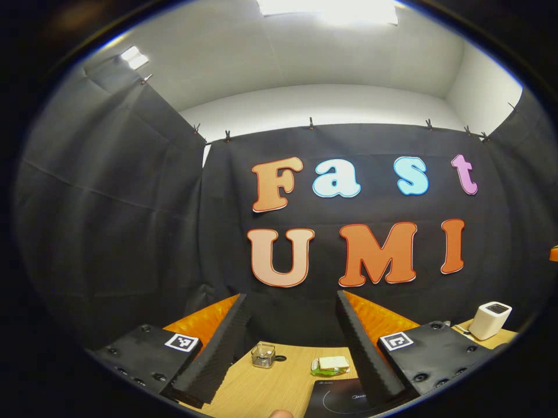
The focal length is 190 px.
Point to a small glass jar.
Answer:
(263, 355)

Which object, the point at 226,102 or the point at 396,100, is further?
the point at 226,102

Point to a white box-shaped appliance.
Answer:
[490,319]

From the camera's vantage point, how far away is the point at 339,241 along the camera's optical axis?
0.761m

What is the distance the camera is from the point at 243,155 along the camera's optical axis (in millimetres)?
1041

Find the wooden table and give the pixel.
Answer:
(259, 389)

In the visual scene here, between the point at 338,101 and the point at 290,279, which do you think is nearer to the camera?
the point at 290,279

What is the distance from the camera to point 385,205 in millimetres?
734

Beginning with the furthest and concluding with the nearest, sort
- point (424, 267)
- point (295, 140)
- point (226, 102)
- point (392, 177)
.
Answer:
point (226, 102) → point (295, 140) → point (392, 177) → point (424, 267)

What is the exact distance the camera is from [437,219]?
2.066 feet

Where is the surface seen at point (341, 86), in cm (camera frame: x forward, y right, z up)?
(157.6, 68.3, 158.7)

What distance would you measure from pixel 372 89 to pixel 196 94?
209.4cm

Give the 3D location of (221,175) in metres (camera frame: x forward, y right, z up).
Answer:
(1.028, -0.337, 0.220)

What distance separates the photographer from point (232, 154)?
1066 mm

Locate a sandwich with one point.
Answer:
(332,364)

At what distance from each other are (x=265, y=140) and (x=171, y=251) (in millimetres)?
855

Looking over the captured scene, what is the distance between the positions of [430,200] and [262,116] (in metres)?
1.672

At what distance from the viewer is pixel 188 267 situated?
792 millimetres

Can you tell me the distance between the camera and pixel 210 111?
6.017ft

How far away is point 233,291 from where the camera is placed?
86.1 centimetres

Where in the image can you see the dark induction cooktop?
(343, 397)

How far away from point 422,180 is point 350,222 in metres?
0.456
